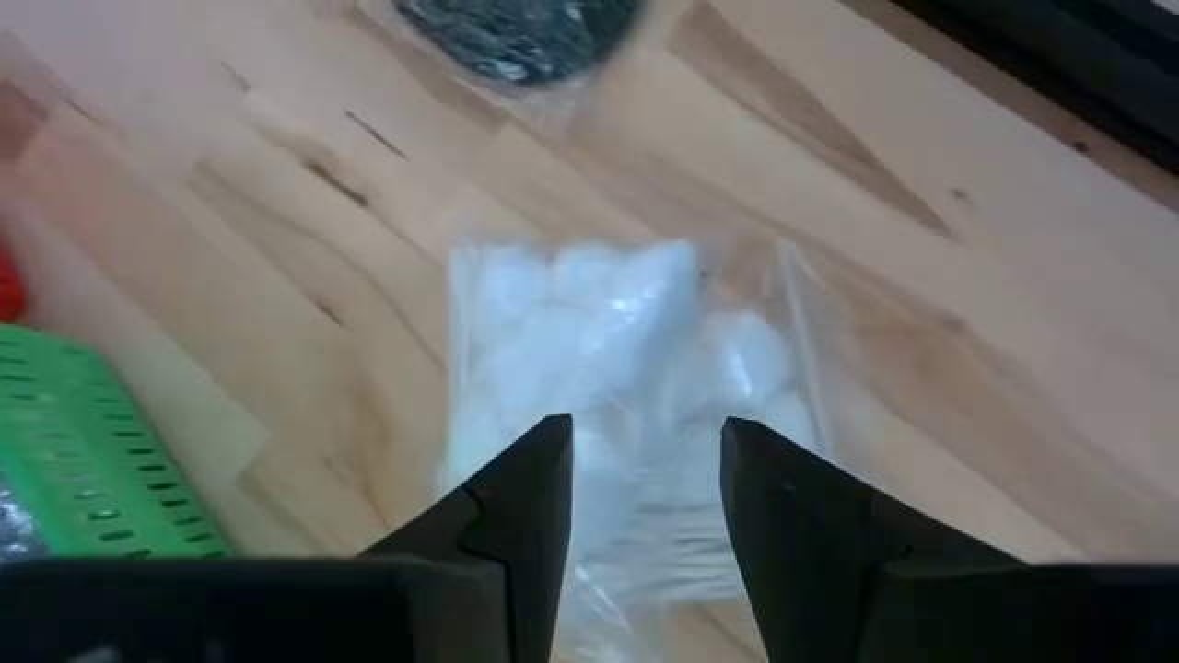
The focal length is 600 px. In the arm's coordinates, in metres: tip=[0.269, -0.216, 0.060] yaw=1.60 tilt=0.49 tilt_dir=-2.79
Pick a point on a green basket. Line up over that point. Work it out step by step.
Green basket: pixel (104, 494)
Going straight down, the gripper lands at: (662, 422)
Gap right in the image ≈ -0.154 m
Gap up in the image ≈ -0.022 m
Image right, in the arm's axes = (cos(yaw), sin(yaw)) = (cos(1.60), sin(1.60)) = (-0.029, 1.000)
Image up, in the arm's axes = (-sin(yaw), cos(yaw)) = (-1.000, -0.029)
Move = gap right · image right + gap up · image up = -0.154 · (-0.029, 1.000) + (-0.022) · (-1.000, -0.029) = (0.026, -0.153) m
New position = tip + move = (0.269, -0.216) + (0.026, -0.153) = (0.295, -0.369) m
Distance to move = √(0.026² + (-0.153)²) = 0.155 m
Lined up before the move (within 0.02 m)? 0.155 ≥ 0.02, so no
